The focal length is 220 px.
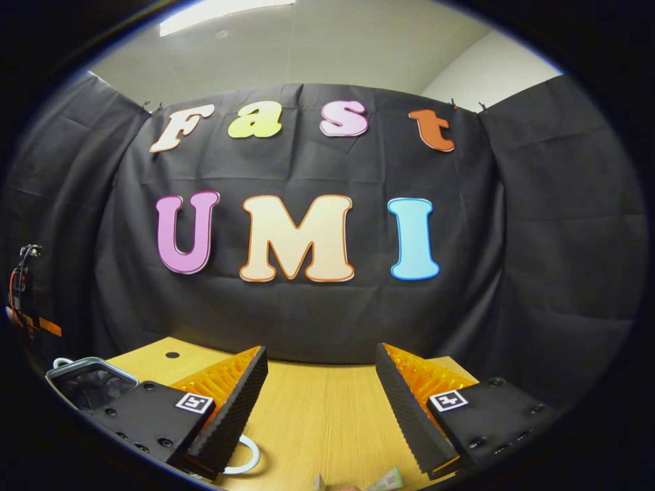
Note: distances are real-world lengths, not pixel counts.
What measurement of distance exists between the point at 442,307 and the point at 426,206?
40.4 centimetres

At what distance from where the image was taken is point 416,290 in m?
0.662

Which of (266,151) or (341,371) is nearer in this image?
(341,371)

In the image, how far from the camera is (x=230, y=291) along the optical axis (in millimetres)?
631

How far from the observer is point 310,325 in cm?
64.4

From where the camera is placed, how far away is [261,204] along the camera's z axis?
663 millimetres

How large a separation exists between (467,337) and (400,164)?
2.670ft

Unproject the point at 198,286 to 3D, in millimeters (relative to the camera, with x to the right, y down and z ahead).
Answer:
(-428, 151, 623)

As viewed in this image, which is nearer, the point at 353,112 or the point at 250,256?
the point at 250,256

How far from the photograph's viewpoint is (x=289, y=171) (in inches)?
27.19

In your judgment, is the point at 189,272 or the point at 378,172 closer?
the point at 189,272

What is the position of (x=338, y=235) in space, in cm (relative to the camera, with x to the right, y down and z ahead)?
(3.3, -3.5, 67.0)

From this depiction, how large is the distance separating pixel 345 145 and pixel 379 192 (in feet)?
0.774

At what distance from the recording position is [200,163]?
0.669m

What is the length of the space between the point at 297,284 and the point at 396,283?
0.312 meters

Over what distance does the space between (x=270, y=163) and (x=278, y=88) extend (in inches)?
19.81

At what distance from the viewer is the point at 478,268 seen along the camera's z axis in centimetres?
68.8

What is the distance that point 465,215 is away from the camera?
693 mm

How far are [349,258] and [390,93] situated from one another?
89.6 cm

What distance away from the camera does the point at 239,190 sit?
665 millimetres

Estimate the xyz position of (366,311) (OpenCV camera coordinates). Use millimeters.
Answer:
(125, 239, 653)
